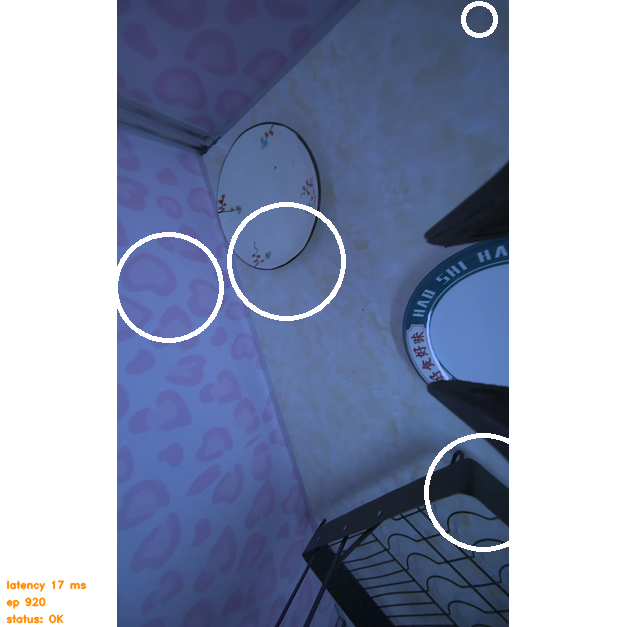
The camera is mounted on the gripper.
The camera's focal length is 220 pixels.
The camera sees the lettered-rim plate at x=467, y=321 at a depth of 253 millimetres.
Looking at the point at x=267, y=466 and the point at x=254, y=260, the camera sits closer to the point at x=254, y=260.
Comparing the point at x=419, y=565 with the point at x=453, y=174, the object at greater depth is the point at x=419, y=565.
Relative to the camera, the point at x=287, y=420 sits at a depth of 468 millimetres.
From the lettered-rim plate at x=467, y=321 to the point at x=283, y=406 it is 360 millimetres.
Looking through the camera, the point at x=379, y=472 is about 366 millimetres away.
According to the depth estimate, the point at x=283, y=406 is 463 millimetres from the camera.
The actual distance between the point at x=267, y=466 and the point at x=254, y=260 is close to 433 millimetres.
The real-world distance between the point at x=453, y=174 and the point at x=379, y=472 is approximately 433 millimetres.
